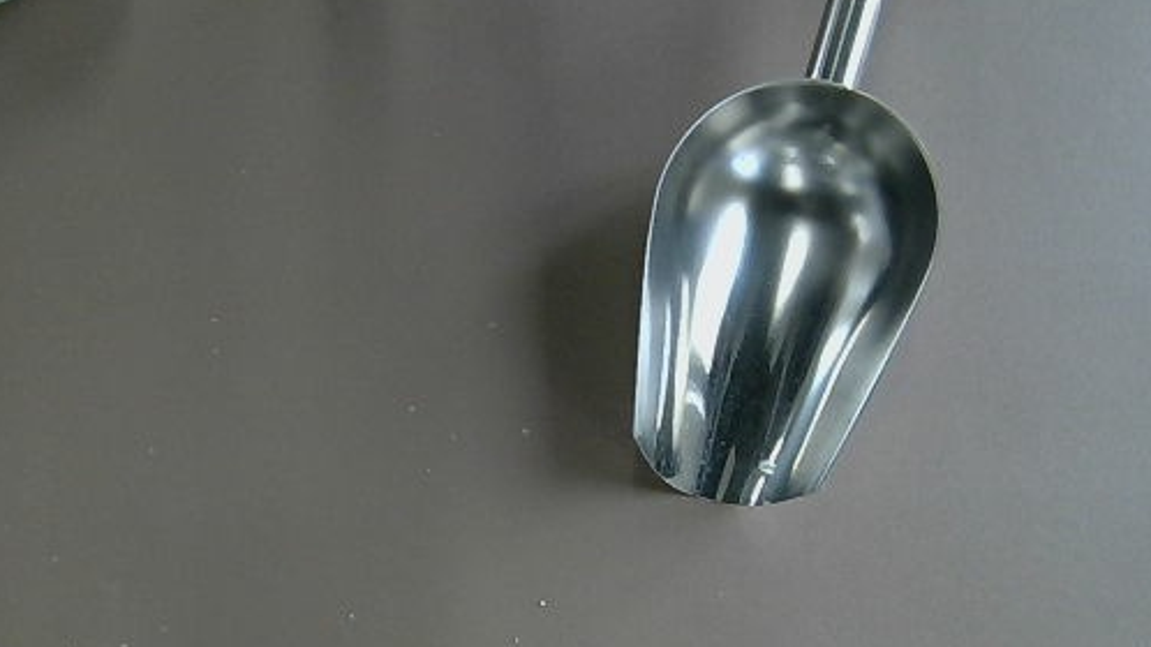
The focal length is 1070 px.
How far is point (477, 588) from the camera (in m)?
0.391
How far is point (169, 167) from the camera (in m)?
0.411
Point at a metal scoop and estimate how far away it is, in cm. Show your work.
Position in the image: (796, 202)
Opposite edges: (666, 166), (934, 207)
Size in pixels = √((934 − 666)² + (207 − 166)²) = 271 px
True size ≈ 9.0 cm
Depth = focal length × true size ÷ size in pixels = 1070 × 9.0 ÷ 271 = 35.5 cm
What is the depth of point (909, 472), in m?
0.390
